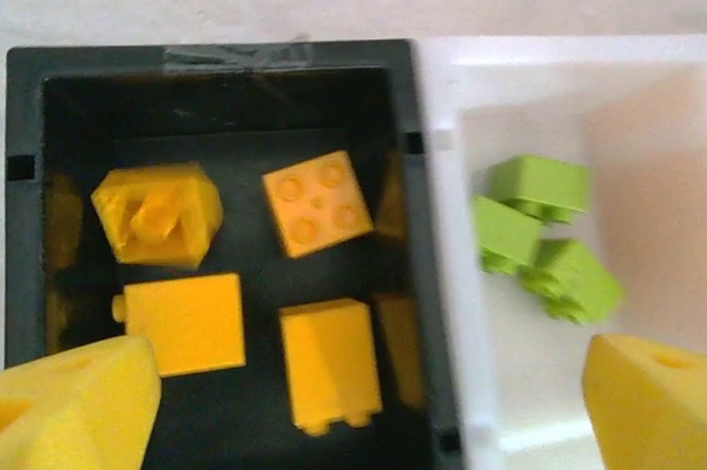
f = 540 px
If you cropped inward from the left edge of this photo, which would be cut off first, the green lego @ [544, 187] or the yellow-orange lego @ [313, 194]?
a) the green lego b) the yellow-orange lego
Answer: b
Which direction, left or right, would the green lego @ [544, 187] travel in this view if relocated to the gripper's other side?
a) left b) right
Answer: a
